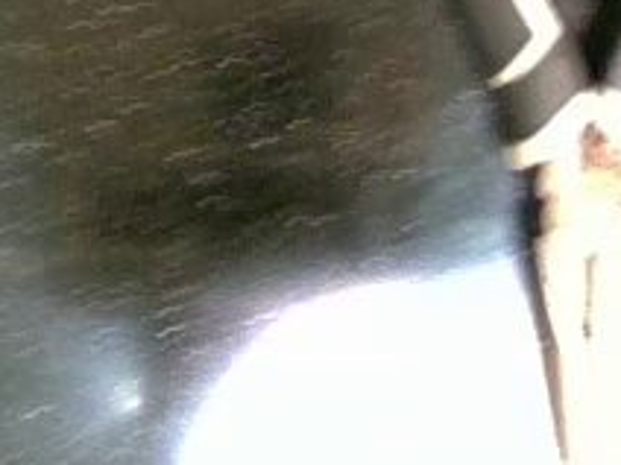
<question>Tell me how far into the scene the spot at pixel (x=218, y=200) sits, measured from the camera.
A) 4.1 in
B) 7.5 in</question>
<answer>B) 7.5 in</answer>
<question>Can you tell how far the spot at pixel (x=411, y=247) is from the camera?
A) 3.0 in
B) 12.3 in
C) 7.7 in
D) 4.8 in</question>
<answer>C) 7.7 in</answer>
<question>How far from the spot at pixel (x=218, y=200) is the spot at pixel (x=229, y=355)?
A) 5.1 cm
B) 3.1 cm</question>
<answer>B) 3.1 cm</answer>
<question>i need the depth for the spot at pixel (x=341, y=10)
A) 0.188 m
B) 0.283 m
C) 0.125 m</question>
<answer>A) 0.188 m</answer>
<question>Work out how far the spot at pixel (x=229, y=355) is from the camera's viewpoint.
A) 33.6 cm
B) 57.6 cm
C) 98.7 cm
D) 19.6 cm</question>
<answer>D) 19.6 cm</answer>
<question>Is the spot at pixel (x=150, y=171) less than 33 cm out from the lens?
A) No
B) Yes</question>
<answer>B) Yes</answer>
